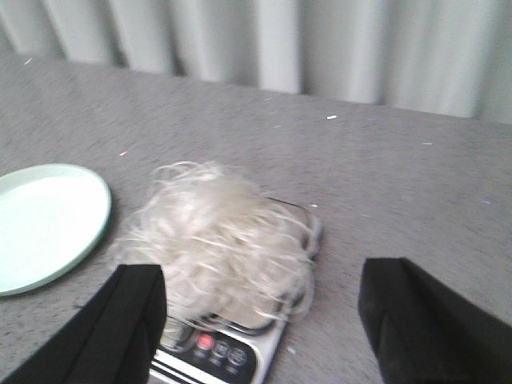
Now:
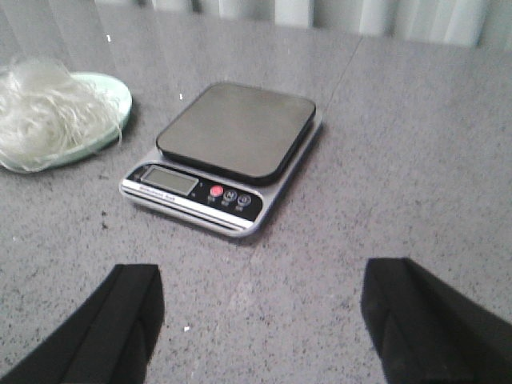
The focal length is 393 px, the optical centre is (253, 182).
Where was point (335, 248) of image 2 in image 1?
out of view
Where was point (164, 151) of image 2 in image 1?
hidden
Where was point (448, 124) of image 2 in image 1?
[455, 226]
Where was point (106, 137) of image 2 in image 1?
[80, 258]
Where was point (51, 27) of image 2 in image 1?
[22, 95]
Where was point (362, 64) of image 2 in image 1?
[357, 142]
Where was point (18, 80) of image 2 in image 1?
out of view
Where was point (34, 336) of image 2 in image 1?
out of view
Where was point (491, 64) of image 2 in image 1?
[494, 141]
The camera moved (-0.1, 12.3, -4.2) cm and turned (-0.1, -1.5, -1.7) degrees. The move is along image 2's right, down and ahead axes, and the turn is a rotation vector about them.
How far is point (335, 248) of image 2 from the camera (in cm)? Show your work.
In image 1: out of view, so can't triangulate
Depth ~ 35.0 cm
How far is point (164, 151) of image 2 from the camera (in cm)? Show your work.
In image 1: hidden, so can't triangulate
Depth ~ 40.2 cm
